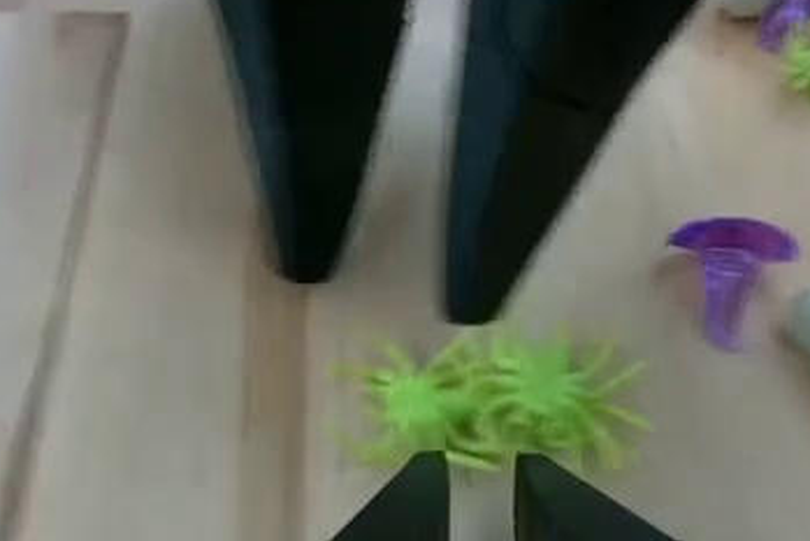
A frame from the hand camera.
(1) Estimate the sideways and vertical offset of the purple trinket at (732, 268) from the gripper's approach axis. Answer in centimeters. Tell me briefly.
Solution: Go 5.1 centimeters to the right and 2.2 centimeters up.
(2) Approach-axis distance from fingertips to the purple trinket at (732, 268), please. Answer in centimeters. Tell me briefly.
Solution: Something like 4.6 centimeters.
